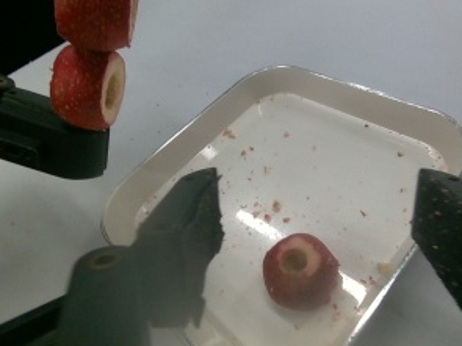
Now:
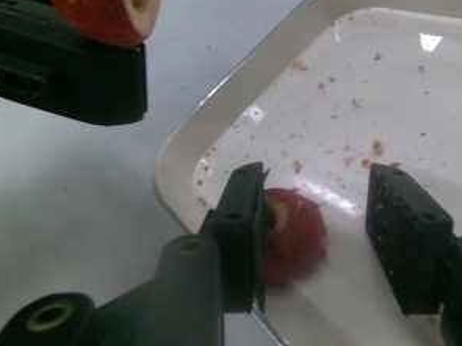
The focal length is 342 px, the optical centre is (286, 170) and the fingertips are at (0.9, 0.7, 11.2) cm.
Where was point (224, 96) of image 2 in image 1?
[168, 153]
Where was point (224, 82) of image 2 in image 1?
[170, 141]
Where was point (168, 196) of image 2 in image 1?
[113, 236]
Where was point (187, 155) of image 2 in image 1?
[131, 202]
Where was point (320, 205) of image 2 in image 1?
[231, 247]
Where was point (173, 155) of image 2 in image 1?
[119, 202]
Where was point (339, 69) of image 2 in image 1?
[257, 141]
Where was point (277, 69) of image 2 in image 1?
[212, 135]
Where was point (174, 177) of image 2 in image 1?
[119, 220]
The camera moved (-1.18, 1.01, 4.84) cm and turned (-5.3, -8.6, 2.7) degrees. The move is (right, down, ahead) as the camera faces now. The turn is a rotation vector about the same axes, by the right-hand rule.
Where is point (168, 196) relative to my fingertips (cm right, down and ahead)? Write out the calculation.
Match in image 1: (113, 236)
Lens distortion: small
Corrected for the turn = (113, 236) rotated by (5.3, 8.6, -2.7) degrees = (177, 207)
Shift in y = 207 − 196 = 11 px
Pixels from centre = 207 − 170 = 37 px
Depth = (focal length × move down − pixels from centre × move ahead) ÷ shift = (342 × 1.01 − 37 × 4.84) ÷ 11 = (345.42 − 179.08) ÷ 11 = 166.34 ÷ 11 = 15.1 cm
Right of the camera = (x − centre x) × depth ÷ focal length = (168 − 286) × 15.1 ÷ 342 = -5.2 cm
Down from the camera = (y − centre y) × depth ÷ focal length = (196 − 170) × 15.1 ÷ 342 = 1.1 cm
Offset = (right, down, depth) − fingertips = (-5.2, 1.1, 15.1) − (0.9, 0.7, 11.2) = (-6.1, 0.4, 3.9) cm
Between the fingers? no
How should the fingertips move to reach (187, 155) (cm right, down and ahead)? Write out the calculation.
Match in image 1: (131, 202)
Lens distortion: small
Corrected for the turn = (131, 202) rotated by (5.3, 8.6, -2.7) degrees = (191, 175)
Shift in y = 175 − 155 = 20 px
Pixels from centre = 175 − 170 = 5 px
Depth = (focal length × move down − pixels from centre × move ahead) ÷ shift = (342 × 1.01 − 5 × 4.84) ÷ 20 = (345.42 − 24.2) ÷ 20 = 321.22 ÷ 20 = 16.1 cm
Right of the camera = (x − centre x) × depth ÷ focal length = (187 − 286) × 16.1 ÷ 342 = -4.7 cm
Down from the camera = (y − centre y) × depth ÷ focal length = (155 − 170) × 16.1 ÷ 342 = -0.7 cm
Offset = (right, down, depth) − fingertips = (-4.7, -0.7, 16.1) − (0.9, 0.7, 11.2) = (-5.6, -1.4, 4.9) cm
Between the fingers? no
